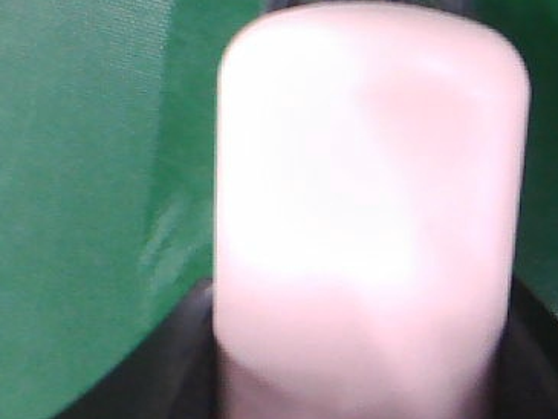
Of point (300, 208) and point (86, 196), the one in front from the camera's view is point (300, 208).
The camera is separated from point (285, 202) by 98 mm.
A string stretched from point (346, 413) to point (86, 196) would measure 128 mm.
